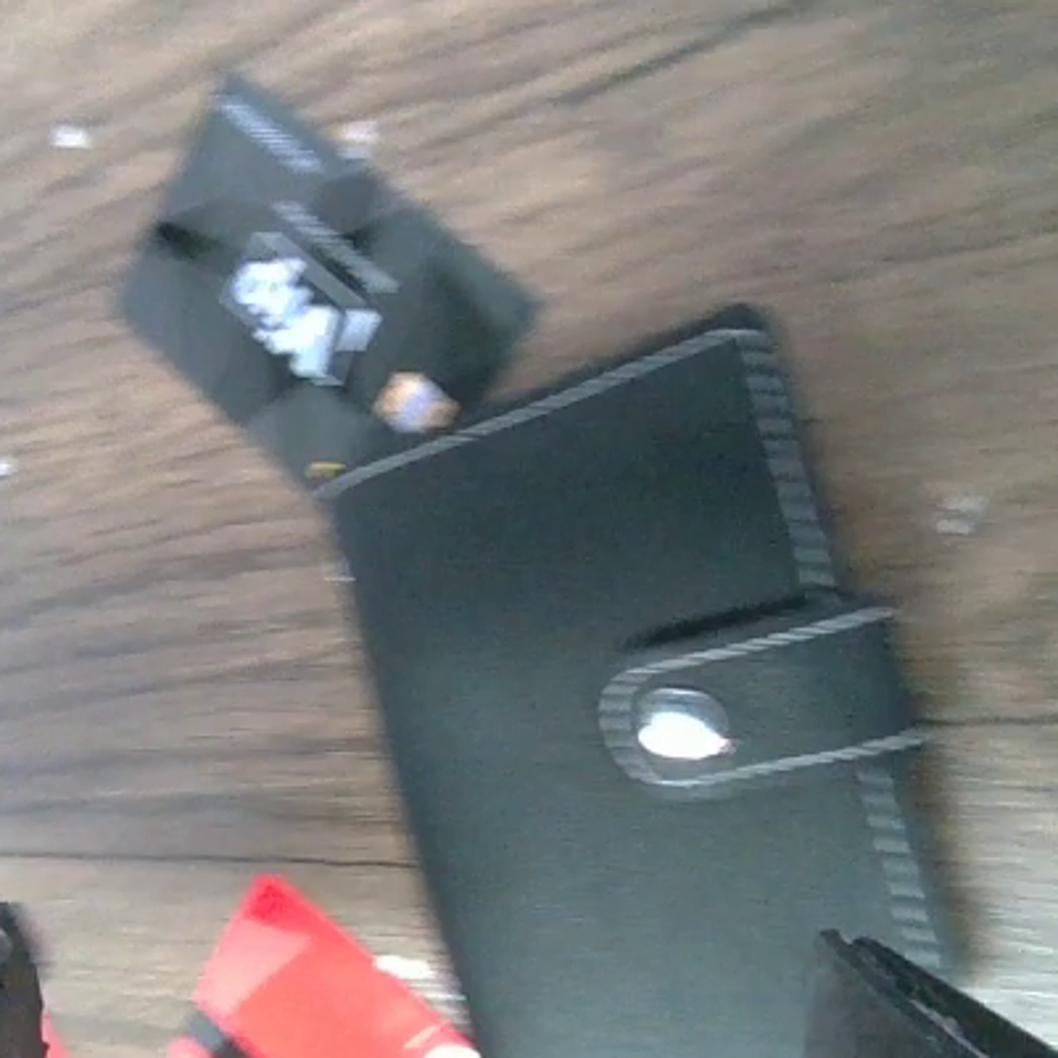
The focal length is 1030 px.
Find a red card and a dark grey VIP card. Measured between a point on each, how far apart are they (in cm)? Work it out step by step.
Red card: pixel (317, 1054), depth ≈ 20.5 cm
Dark grey VIP card: pixel (294, 286), depth ≈ 19.3 cm
Difference in the image plane ≈ 14.9 cm
Depth difference = 20.5 - 19.3 = 1.2 cm
Straight-line distance = √(difference in the image plane² + depth difference²) = √(14.9² + 1.2²) = 14.9 cm
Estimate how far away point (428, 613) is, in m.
0.165
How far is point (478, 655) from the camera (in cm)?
16.0
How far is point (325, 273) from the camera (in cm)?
18.9
